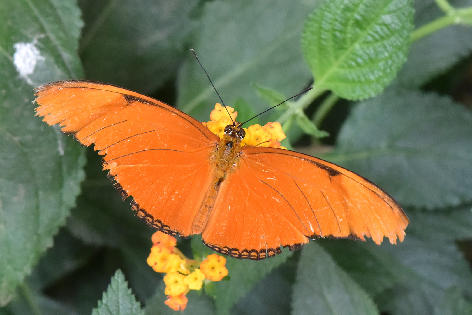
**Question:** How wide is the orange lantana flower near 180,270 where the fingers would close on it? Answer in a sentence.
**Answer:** I'd say 16 mm.

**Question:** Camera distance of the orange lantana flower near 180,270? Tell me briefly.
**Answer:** Depth: 119 mm.

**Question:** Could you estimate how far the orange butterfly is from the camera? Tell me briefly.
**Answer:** 121 mm from the camera.

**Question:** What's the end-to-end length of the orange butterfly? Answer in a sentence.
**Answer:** I'd put the orange butterfly at 84 mm.

